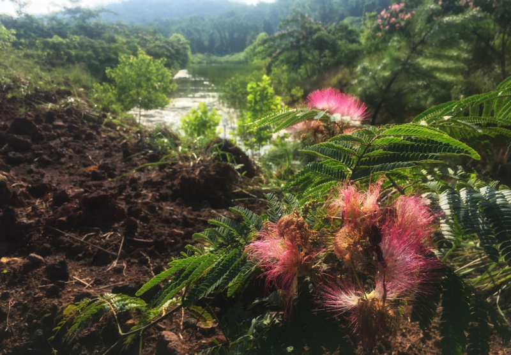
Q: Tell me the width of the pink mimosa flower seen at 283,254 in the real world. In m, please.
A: 0.036
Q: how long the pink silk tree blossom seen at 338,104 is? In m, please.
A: 0.051
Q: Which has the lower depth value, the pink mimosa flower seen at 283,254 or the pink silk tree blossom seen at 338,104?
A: pink mimosa flower
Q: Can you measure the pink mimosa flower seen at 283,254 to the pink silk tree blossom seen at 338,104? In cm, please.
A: 15.0
